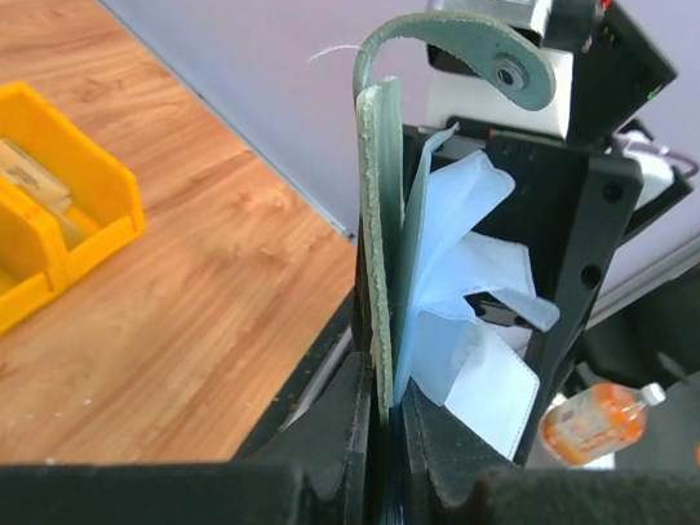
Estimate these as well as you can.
Want the yellow bin at column 0, row 113 farther from the image centre? Push it from which side, right or left? Answer: Right
Was the camera aimed too far right to have the orange bottle at column 593, row 426 centred? Answer: No
